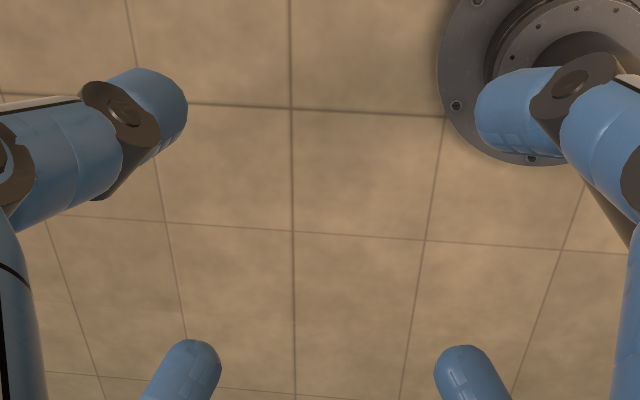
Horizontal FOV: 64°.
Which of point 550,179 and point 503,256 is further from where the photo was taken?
point 503,256

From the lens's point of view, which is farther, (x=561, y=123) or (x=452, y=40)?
(x=452, y=40)

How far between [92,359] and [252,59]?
1235 millimetres

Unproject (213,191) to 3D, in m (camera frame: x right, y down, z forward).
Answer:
(-0.276, -0.022, 1.321)

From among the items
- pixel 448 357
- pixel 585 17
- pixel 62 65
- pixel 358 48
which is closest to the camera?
pixel 448 357

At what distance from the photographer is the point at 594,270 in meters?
1.345

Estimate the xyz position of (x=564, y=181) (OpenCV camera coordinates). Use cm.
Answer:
(58.1, -4.4, 121.1)

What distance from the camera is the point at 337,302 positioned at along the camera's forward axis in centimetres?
149.5

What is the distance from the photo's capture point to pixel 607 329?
1.454m

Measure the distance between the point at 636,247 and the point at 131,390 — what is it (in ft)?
6.624

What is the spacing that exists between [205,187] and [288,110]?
1.035ft

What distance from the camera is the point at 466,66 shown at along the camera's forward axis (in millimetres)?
1039

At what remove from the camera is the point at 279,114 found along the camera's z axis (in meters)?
1.186

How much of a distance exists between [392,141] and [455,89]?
19.6 cm

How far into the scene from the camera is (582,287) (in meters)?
1.380

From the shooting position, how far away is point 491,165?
120.7 centimetres

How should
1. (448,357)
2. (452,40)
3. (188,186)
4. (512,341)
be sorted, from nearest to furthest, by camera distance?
(448,357)
(452,40)
(188,186)
(512,341)

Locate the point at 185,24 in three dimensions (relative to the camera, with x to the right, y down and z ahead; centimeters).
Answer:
(-28.8, -37.6, 109.2)

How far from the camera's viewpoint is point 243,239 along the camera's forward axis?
139.9 centimetres

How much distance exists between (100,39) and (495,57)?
33.04 inches

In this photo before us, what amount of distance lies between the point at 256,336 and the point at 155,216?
0.509m

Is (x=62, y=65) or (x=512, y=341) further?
(x=512, y=341)

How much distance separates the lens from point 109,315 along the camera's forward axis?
1618 millimetres
